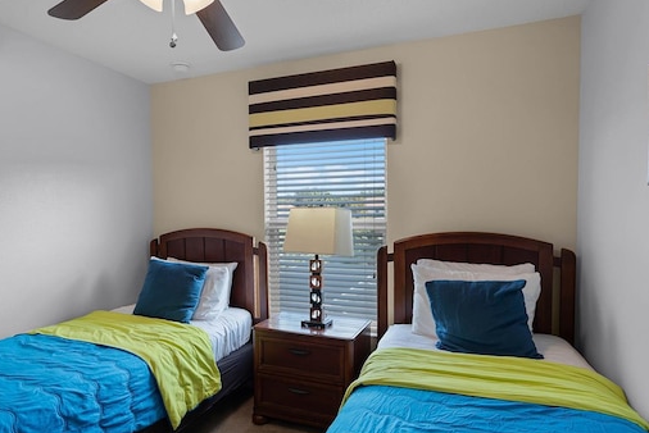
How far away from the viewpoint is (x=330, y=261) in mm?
3115

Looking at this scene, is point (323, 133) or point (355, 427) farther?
point (323, 133)

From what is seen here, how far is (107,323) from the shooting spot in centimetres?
257

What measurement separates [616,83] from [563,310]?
124 cm

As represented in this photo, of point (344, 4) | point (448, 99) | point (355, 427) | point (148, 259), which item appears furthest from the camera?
point (148, 259)

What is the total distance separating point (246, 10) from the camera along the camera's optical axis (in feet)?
7.75

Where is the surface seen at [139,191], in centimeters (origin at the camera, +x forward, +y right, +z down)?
(347, -156, -21)

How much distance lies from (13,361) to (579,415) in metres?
2.42

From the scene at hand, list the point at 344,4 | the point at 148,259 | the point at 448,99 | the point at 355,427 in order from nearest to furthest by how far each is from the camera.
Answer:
the point at 355,427
the point at 344,4
the point at 448,99
the point at 148,259

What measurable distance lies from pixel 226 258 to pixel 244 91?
1307 mm

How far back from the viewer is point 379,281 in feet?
9.22

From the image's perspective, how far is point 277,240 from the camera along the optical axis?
128 inches

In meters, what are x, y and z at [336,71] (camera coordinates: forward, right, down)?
(2.95, 0.08, -1.00)

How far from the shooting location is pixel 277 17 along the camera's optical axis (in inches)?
96.5

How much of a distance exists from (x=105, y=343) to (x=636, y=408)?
245cm

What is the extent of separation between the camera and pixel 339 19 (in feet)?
8.23

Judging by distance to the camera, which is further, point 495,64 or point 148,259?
point 148,259

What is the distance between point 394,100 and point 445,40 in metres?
0.48

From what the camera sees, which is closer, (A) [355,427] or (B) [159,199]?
(A) [355,427]

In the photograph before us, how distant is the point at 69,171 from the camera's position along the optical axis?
288 cm

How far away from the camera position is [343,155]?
121 inches

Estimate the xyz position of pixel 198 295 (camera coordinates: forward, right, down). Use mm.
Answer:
(2770, -851, 530)

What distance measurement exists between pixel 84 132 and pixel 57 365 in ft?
5.80
